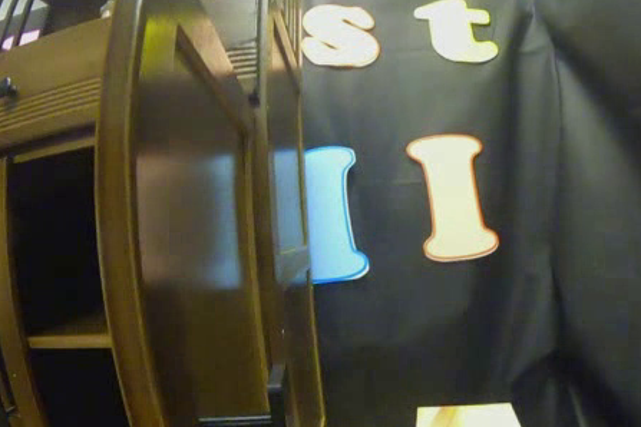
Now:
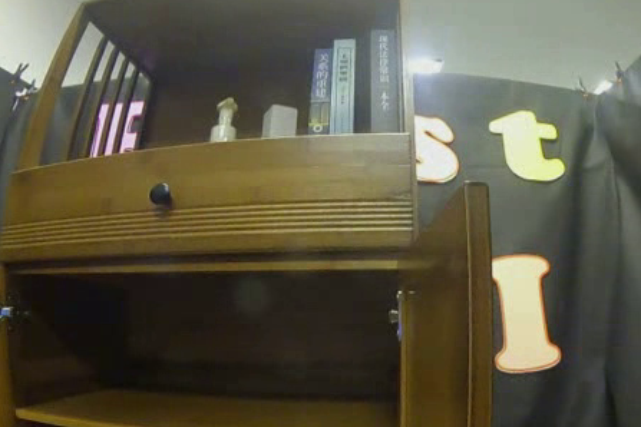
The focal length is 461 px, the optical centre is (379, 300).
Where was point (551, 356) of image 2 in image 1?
[487, 243]
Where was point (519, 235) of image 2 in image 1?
[447, 115]
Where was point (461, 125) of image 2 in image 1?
[382, 12]
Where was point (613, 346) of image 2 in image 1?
[558, 234]
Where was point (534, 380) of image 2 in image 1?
[468, 269]
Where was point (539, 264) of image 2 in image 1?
[470, 144]
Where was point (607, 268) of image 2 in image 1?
[549, 152]
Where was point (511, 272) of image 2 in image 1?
[437, 153]
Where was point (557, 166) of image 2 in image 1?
[489, 49]
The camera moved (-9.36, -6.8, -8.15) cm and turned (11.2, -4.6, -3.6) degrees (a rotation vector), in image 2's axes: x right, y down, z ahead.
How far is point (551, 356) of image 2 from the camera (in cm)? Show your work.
In image 1: (487, 243)
Lens distortion: too large to triangulate
Depth by eye ≈ 105.5 cm
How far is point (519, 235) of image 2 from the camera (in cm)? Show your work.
In image 1: (447, 115)
Lens distortion: too large to triangulate
Depth by eye ≈ 109.6 cm
